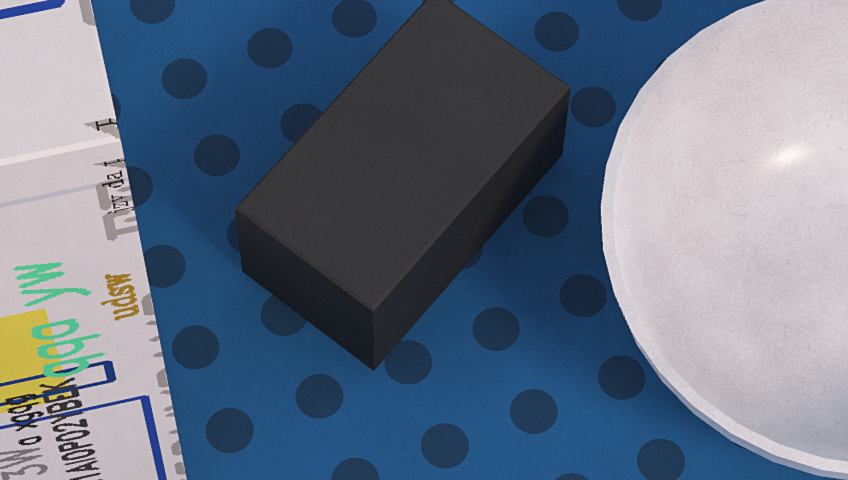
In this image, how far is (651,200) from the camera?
749mm

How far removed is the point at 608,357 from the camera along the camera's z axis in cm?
75.8

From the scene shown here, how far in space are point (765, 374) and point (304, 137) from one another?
0.133m

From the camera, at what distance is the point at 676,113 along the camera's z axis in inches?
29.51

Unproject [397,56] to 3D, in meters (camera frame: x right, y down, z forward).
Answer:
(-0.007, -0.047, 0.746)

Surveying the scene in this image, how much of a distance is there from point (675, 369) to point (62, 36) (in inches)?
11.36

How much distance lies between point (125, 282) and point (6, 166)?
57 mm

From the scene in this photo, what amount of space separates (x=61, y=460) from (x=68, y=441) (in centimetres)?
1.0

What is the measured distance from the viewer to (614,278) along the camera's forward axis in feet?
2.340

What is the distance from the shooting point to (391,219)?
2.386 feet

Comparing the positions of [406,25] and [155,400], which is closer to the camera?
[155,400]

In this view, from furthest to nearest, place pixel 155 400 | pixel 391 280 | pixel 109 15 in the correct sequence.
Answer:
pixel 109 15
pixel 391 280
pixel 155 400

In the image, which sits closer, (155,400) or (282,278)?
(155,400)

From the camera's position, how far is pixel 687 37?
2.611 feet

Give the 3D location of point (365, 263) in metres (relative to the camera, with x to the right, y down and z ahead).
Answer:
(-0.014, 0.006, 0.722)

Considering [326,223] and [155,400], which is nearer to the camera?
[155,400]

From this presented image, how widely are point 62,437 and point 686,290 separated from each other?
0.743 ft

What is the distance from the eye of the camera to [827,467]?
2.277ft

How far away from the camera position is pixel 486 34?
2.456 feet

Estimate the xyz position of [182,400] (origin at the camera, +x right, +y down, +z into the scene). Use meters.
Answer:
(-0.062, 0.041, 0.752)

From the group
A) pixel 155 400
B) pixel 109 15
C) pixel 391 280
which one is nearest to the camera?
pixel 155 400

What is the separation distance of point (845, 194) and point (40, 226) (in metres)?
0.334

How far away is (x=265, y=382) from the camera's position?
754 mm
